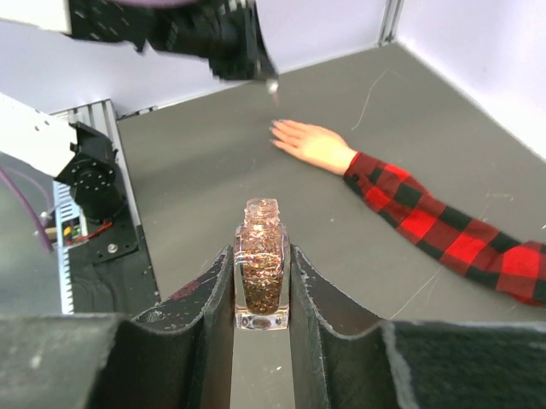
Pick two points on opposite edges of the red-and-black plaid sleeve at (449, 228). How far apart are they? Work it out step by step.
Real size: about 7.8 cm
Endpoints: (434, 258), (459, 211)
Size in pixels = sqrt((459 - 434)^2 + (258 - 211)^2) = 53 px
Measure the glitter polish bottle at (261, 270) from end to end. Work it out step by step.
Real size: about 5.2 cm
Endpoints: (261, 198), (261, 329)
Size in pixels = 329 - 198 = 131 px
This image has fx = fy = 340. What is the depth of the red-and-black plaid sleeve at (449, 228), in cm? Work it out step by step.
Depth = focal length * real size / size in pixels = 340 * 7.8 / 53 = 50.0 cm
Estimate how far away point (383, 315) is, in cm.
44.9
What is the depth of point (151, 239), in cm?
53.0
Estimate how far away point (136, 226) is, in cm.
54.2
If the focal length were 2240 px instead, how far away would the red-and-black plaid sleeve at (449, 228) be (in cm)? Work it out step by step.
Depth = focal length * real size / size in pixels = 2240 * 7.8 / 53 = 329.7 cm
